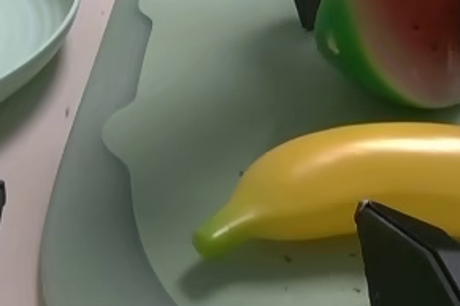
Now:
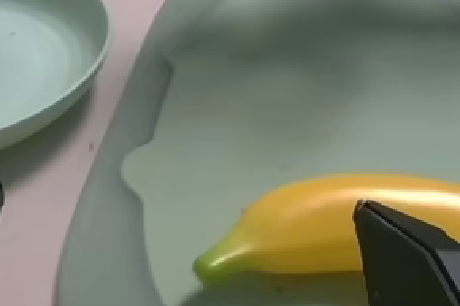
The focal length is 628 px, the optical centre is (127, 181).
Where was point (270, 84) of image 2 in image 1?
[258, 33]
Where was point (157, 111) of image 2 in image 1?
[137, 69]
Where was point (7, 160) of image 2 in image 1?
out of view
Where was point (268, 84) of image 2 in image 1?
[256, 34]
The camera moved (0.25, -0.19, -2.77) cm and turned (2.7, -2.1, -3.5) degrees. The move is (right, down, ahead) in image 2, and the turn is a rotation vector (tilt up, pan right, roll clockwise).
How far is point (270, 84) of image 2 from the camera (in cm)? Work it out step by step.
Match in image 1: (258, 33)
Lens distortion: small
Corrected for the turn = (258, 33) rotated by (-2.7, 2.1, 3.5) degrees = (289, 72)
Disparity in x = 289 - 270 = 19 px
Pixels from centre = 289 - 127 = 162 px
Depth = (focal length × move right - pixels from centre × move ahead) / disparity = (628 × 0.25 - 162 × (-2.77)) / 19 = (157 - (-448.74)) / 19 = 605.74 / 19 = 31.9 cm
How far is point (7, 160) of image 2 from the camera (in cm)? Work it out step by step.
Match in image 1: out of view, so can't triangulate
Depth by eye ≈ 28.4 cm
